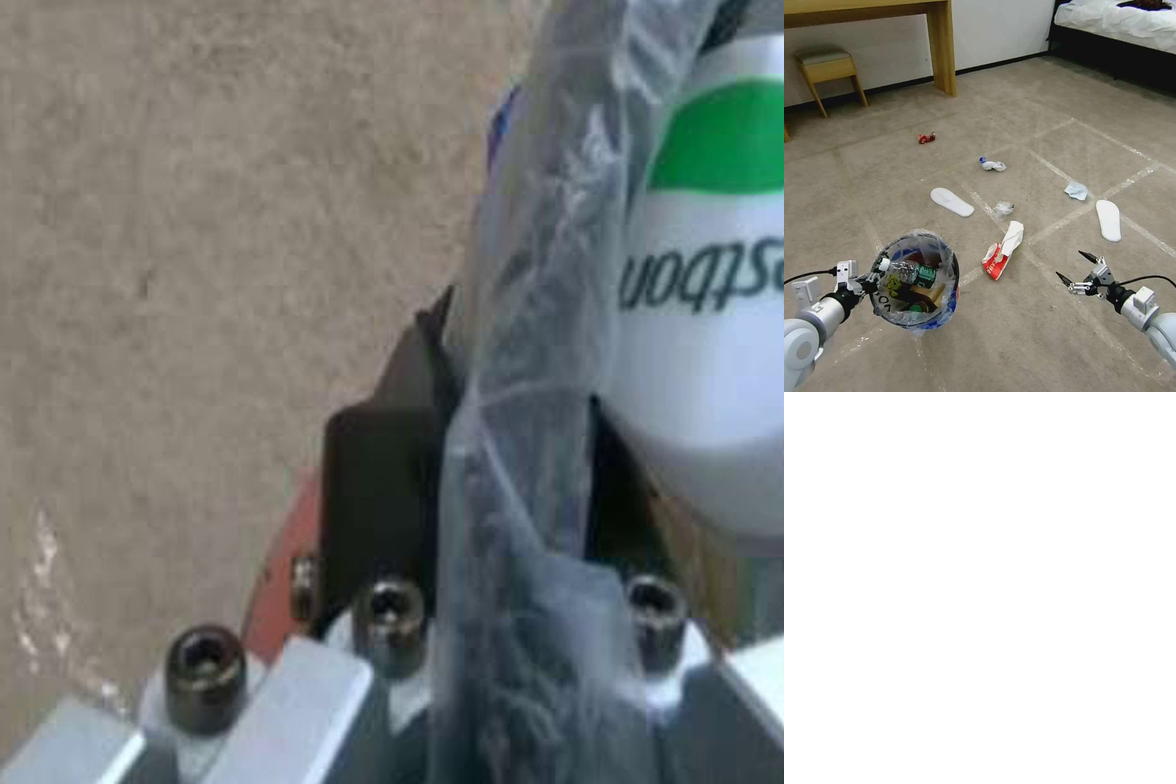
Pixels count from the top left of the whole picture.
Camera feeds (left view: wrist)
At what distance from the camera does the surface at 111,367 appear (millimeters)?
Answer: 460 millimeters
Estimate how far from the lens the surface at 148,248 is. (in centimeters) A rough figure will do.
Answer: 49 centimeters
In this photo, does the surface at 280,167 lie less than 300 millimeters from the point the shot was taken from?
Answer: Nope
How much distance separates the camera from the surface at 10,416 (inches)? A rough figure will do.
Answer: 17 inches
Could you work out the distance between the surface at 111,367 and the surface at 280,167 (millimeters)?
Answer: 144 millimeters
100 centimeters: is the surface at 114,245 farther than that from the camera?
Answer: Nope
